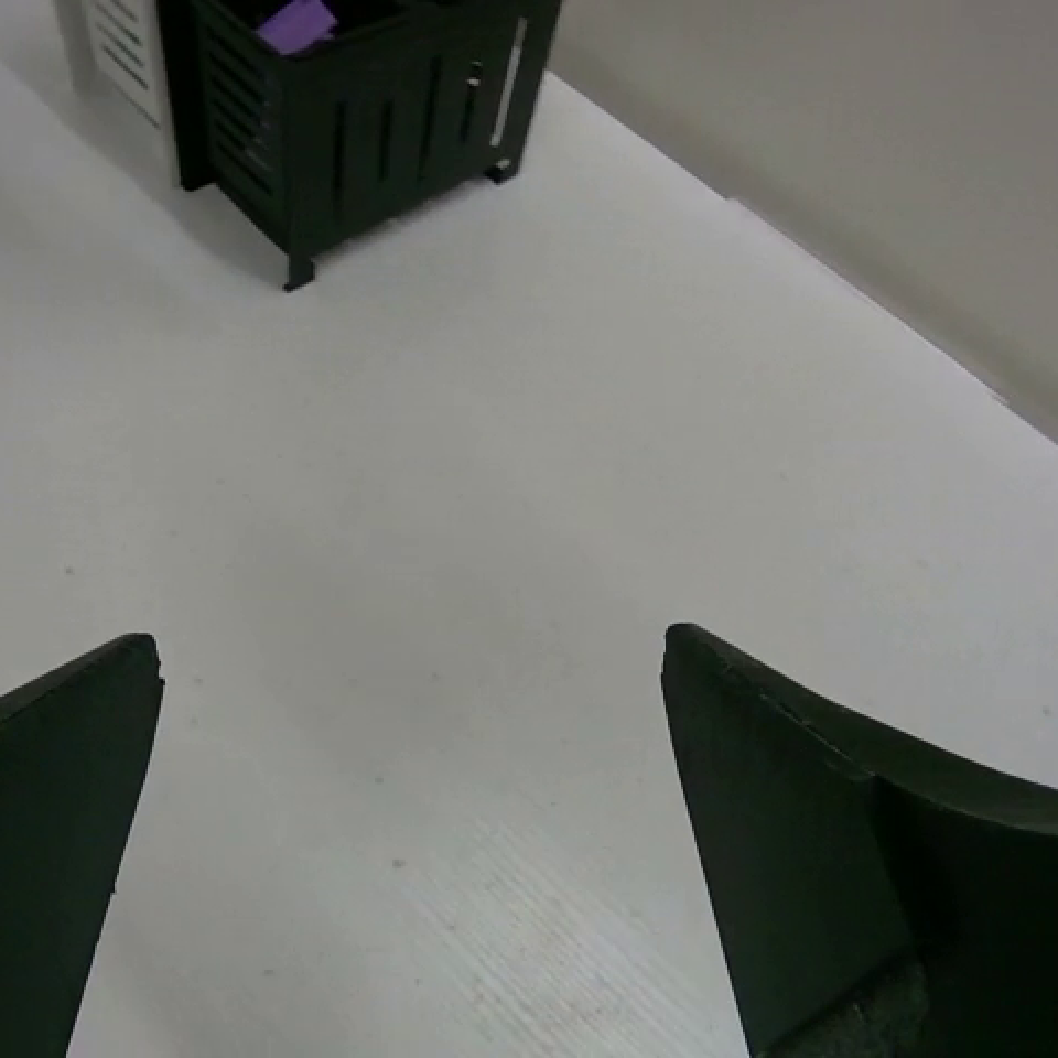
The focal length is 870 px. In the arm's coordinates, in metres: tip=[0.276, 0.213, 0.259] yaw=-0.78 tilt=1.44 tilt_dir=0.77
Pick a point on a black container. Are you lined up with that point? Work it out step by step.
Black container: pixel (336, 137)
Going straight down, the gripper lands at: (340, 897)
Offset right in the image ≈ -0.026 m
Offset up in the image ≈ 0.334 m
Image right, in the arm's axes = (cos(yaw), sin(yaw)) = (cos(-0.78), sin(-0.78)) = (0.711, -0.703)
Image up, in the arm's axes = (-sin(yaw), cos(yaw)) = (0.703, 0.711)
Move = offset right * image right + offset up * image up = -0.026 * (0.711, -0.703) + 0.334 * (0.703, 0.711) = (0.216, 0.256) m
Goal = tip + move = (0.276, 0.213) + (0.216, 0.256) = (0.492, 0.469) m
Length of the move = sqrt(0.216^2 + 0.256^2) = 0.335 m
Lined up (within 0.02 m)? 0.335 >= 0.02, so no
